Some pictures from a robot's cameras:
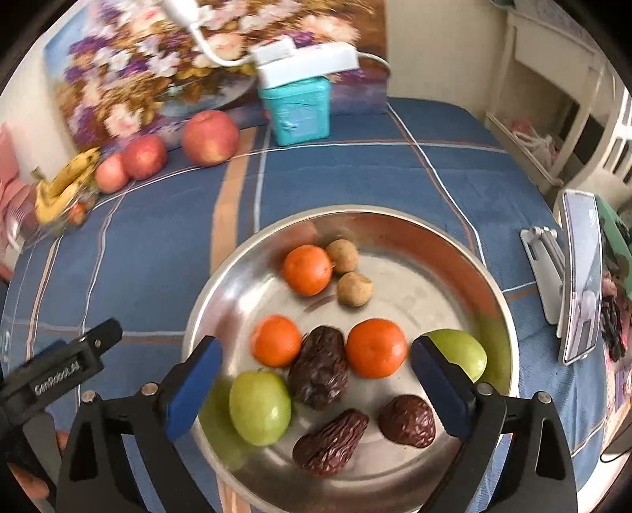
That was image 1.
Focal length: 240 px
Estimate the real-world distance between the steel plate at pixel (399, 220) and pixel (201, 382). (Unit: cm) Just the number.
16.8
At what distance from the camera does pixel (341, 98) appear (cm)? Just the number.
29.3
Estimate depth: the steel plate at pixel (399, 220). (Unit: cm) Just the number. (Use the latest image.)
17.7
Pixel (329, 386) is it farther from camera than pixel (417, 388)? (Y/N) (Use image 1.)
N.
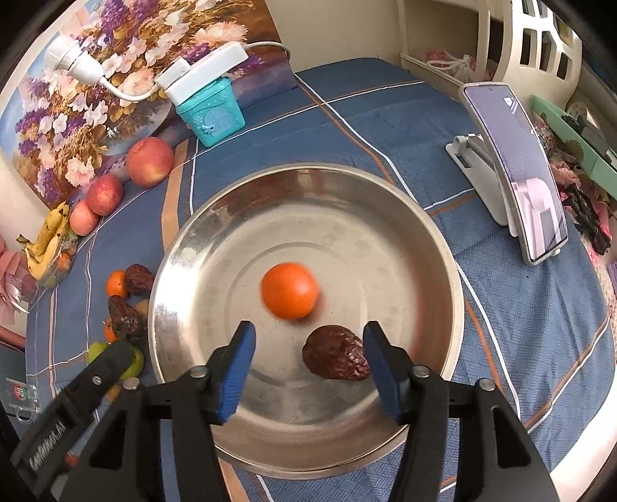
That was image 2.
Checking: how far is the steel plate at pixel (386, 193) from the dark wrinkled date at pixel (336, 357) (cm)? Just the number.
11.7
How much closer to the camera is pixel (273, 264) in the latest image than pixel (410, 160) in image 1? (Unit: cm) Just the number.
5.9
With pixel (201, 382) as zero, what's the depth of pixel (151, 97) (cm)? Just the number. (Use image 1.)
15.5
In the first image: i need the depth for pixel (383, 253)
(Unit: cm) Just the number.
19.1
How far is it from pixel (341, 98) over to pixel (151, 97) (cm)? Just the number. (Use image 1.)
30.0
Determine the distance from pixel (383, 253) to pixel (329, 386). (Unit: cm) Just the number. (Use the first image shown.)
11.3
